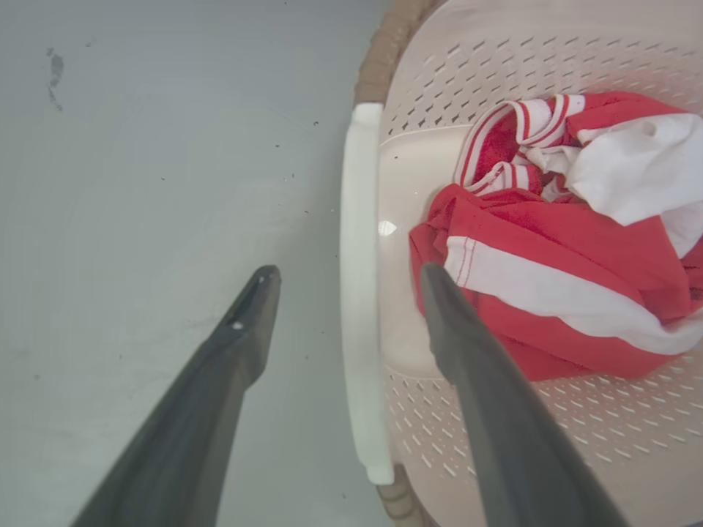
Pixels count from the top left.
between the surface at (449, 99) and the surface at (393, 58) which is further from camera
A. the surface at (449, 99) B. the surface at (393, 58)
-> A. the surface at (449, 99)
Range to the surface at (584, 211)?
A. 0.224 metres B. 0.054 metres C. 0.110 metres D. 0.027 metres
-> A. 0.224 metres
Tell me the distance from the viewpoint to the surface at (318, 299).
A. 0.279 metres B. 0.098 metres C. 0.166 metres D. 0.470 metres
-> A. 0.279 metres
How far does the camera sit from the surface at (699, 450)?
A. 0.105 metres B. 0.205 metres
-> B. 0.205 metres
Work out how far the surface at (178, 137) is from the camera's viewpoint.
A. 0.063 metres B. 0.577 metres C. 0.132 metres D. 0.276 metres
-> D. 0.276 metres
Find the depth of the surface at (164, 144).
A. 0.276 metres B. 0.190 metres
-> A. 0.276 metres
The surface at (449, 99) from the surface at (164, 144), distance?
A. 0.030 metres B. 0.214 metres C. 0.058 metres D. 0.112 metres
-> B. 0.214 metres
